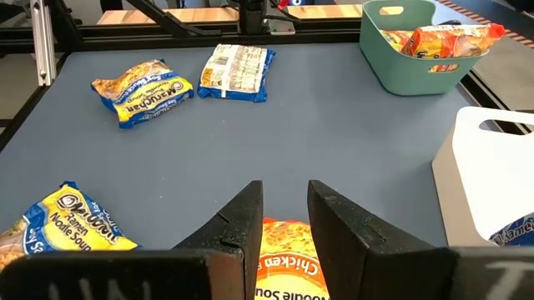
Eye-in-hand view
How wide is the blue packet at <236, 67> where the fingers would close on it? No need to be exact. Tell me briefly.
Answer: Roughly 4 inches.
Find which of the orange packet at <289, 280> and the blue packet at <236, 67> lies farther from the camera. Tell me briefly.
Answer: The blue packet is the farther one.
